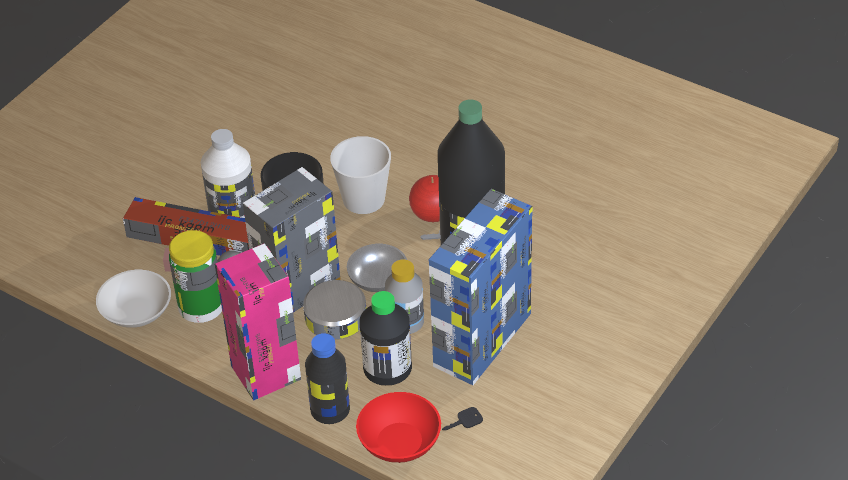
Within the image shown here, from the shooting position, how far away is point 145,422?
339.6 cm

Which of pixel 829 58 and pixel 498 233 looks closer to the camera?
pixel 498 233

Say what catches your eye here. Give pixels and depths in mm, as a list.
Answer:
- bowl (133, 298): 2591 mm
- jar (195, 276): 2487 mm

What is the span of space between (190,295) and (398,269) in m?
0.285

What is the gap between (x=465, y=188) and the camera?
7.967 ft

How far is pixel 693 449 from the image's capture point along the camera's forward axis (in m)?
3.314

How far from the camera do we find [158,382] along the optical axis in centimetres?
346.2

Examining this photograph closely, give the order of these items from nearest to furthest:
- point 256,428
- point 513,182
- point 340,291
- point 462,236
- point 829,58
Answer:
point 462,236, point 340,291, point 513,182, point 256,428, point 829,58

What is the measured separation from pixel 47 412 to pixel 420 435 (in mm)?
1224

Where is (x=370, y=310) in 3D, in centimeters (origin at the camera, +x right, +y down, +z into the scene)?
(-6.9, 9.1, 241.4)

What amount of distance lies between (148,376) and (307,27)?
82.6 cm

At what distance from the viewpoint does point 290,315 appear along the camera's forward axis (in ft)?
7.838

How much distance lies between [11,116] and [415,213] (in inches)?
26.45

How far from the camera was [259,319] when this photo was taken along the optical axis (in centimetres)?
236.4

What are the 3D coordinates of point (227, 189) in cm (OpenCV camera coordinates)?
(-27.5, -7.1, 262.2)

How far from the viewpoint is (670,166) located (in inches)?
108.15

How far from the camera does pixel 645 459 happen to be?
3.302m

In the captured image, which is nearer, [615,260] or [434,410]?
[434,410]
